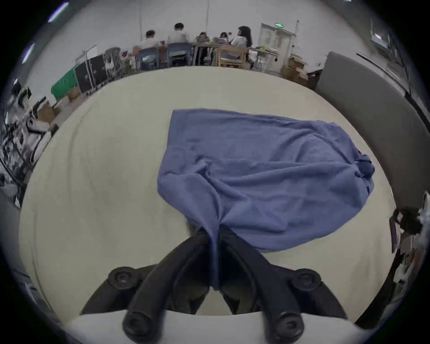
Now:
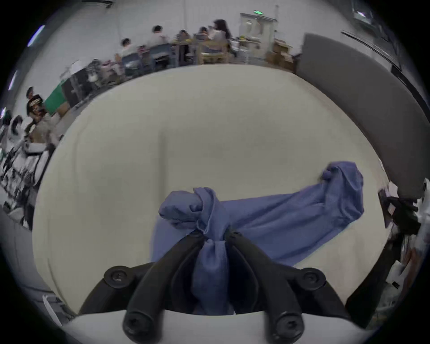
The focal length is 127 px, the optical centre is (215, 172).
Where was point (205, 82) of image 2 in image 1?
[236, 85]
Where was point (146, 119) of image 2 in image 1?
[171, 113]
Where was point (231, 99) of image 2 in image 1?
[269, 110]
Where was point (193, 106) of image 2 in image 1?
[229, 108]
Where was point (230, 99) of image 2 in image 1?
[268, 109]
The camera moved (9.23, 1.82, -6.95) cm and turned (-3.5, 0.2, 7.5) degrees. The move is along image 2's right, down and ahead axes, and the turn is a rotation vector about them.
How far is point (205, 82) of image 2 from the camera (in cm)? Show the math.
Same point in image 1: (236, 85)
Lens distortion: too large to triangulate
Depth by eye ≈ 54.7 cm
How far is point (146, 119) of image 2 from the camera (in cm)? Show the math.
Same point in image 1: (171, 113)
Lens distortion: too large to triangulate
Depth by eye ≈ 37.8 cm
